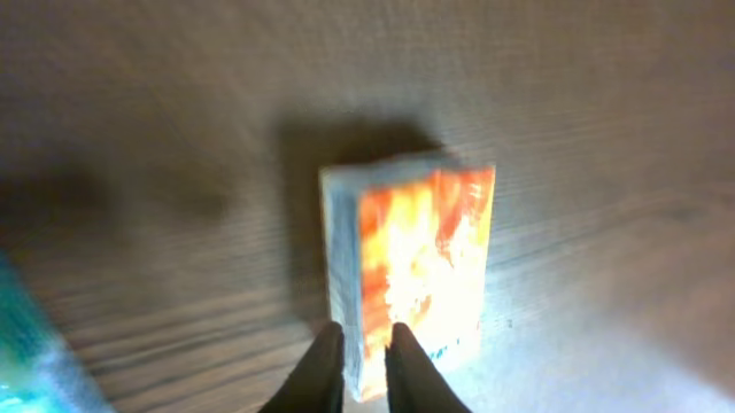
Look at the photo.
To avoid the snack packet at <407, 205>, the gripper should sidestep left.
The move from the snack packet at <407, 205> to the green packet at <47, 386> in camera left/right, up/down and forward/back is 9.4 centimeters left, 4.7 centimeters down and 1.2 centimeters back.
